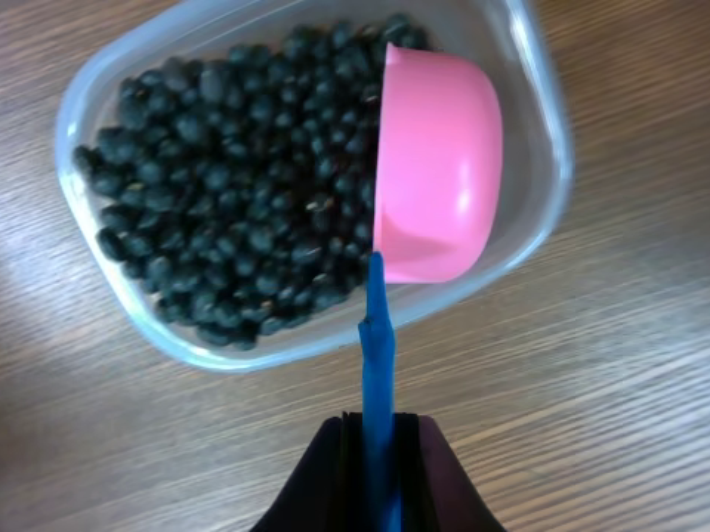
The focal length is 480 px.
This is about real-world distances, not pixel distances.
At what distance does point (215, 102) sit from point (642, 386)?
249 mm

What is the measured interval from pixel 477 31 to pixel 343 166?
0.07 meters

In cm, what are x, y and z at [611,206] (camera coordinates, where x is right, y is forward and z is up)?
(12.7, 22.9, 3.0)

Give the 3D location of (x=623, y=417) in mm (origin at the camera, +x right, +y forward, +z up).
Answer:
(146, 251, -82)

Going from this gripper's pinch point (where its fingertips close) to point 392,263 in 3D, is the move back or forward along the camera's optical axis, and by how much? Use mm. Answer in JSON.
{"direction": "forward", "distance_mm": 36}

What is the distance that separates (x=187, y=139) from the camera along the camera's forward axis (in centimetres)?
16.0

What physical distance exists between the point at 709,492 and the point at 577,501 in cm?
7.6

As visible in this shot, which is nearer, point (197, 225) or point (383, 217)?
point (383, 217)

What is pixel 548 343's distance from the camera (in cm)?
24.4

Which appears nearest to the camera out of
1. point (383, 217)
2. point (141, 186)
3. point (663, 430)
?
point (383, 217)

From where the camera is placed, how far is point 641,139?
22.3 centimetres

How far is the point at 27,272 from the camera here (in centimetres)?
24.0

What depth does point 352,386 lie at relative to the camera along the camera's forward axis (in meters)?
0.25

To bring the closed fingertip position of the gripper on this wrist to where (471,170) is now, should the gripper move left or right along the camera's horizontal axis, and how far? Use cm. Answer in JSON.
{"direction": "right", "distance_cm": 2.6}

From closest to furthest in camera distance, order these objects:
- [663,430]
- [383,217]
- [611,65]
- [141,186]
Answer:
[383,217] < [141,186] < [611,65] < [663,430]

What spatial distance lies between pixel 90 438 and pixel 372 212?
0.20 m

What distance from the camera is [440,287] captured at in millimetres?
168

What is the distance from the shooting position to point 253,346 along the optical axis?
167 millimetres

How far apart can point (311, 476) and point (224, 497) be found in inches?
8.90

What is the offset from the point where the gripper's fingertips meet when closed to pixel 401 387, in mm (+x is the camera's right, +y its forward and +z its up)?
(19, 154, -29)

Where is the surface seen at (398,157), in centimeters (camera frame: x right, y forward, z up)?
(1.1, 12.2, 2.8)

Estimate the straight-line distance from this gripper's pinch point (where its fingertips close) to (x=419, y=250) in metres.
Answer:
0.05

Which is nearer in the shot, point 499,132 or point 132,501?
point 499,132

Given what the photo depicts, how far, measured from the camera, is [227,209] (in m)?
0.17

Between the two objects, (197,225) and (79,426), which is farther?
(79,426)

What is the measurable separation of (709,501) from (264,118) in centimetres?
31.2

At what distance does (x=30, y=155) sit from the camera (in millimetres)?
228
